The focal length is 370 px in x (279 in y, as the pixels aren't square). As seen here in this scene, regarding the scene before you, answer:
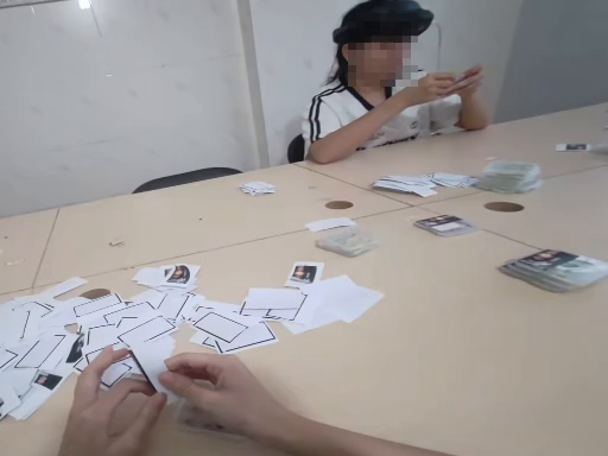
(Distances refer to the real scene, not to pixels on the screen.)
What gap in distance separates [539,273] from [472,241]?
134 mm

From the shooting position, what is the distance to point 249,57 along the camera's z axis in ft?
6.26

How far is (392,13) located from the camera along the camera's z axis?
1.07 m

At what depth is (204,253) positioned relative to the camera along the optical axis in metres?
0.63

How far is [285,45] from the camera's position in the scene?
1893 mm

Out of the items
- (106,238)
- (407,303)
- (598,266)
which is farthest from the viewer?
(106,238)

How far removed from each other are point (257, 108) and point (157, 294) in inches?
74.66

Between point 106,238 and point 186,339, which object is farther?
point 106,238

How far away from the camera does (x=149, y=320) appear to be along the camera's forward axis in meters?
0.44

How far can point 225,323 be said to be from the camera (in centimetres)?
43.6

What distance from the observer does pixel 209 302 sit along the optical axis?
48.0 cm

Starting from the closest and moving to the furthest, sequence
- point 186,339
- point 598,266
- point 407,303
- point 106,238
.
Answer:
point 186,339
point 407,303
point 598,266
point 106,238

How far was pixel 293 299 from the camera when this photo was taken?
49.0 centimetres

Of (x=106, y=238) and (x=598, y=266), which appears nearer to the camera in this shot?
(x=598, y=266)

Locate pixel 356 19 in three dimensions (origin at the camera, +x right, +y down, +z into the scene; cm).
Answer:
(12.1, -71.0, 107.1)

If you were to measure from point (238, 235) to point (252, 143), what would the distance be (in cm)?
166.0

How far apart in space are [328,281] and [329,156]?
746 millimetres

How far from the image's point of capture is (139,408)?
0.26 metres

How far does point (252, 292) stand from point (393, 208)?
404mm

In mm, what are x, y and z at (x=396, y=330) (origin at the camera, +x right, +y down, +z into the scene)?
(94, 148, 448)

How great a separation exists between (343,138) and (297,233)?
1.911 ft

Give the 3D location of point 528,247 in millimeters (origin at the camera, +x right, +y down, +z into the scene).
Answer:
(299, 39, 638)

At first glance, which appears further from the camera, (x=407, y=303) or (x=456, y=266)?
(x=456, y=266)
